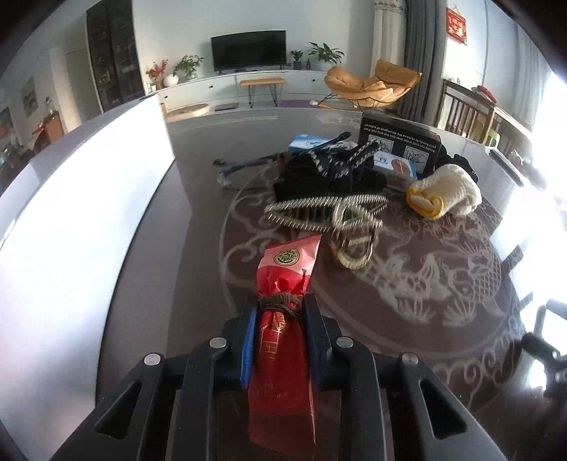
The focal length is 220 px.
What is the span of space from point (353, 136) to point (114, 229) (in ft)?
1.075

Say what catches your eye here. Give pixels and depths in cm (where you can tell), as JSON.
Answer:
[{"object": "black box", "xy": [397, 142], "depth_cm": 20.0}, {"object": "white cotton glove", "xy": [446, 190], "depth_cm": 15.6}, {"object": "white panel", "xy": [71, 212]}, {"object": "red paper packet", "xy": [288, 266], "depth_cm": 11.7}, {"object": "dark round table", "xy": [425, 319], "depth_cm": 11.5}]

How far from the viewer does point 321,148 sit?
0.557 ft

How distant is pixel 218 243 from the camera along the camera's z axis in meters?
0.160

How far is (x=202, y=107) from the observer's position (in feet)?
6.263

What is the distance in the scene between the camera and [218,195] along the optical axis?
7.76 inches

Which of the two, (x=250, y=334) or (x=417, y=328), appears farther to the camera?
(x=417, y=328)

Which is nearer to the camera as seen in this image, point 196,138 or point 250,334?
point 250,334

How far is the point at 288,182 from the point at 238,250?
0.200 ft

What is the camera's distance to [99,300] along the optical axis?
110 mm

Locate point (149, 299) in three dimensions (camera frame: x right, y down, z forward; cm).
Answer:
(-9.0, 3.8, 13.0)

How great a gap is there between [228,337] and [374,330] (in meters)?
0.086

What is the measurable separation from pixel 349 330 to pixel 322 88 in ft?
8.814

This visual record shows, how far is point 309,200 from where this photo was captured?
0.488 ft

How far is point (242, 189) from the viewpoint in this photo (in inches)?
7.97

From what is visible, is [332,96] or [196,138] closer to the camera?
[196,138]

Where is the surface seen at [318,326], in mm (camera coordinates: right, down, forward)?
(17, 34, 86)

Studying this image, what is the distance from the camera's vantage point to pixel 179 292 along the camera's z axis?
0.441ft
